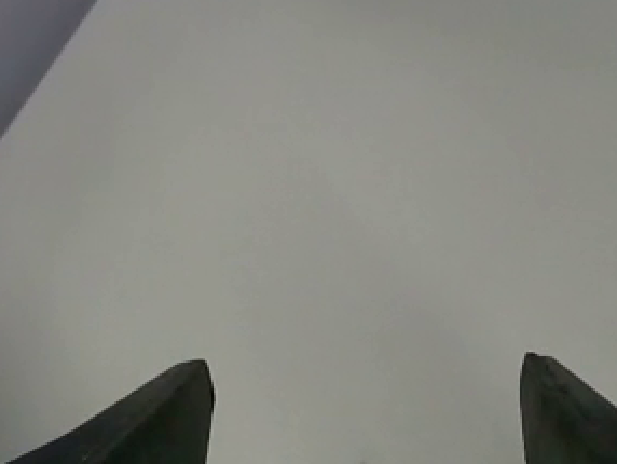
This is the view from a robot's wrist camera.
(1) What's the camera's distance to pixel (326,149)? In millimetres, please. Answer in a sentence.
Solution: The camera is separated from pixel (326,149) by 398 mm.
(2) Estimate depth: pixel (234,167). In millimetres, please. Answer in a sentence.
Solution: The picture puts pixel (234,167) at a depth of 440 mm.
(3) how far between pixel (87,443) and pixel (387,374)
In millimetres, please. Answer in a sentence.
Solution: The distance of pixel (87,443) from pixel (387,374) is about 229 mm.
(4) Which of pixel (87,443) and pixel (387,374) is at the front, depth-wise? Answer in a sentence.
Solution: Between pixel (87,443) and pixel (387,374), the one that comes first in depth is pixel (87,443).
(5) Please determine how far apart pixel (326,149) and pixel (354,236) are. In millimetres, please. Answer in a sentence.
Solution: The Euclidean distance from pixel (326,149) to pixel (354,236) measures 53 mm.
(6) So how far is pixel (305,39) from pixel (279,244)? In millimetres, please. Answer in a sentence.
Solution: The distance of pixel (305,39) from pixel (279,244) is about 114 mm.
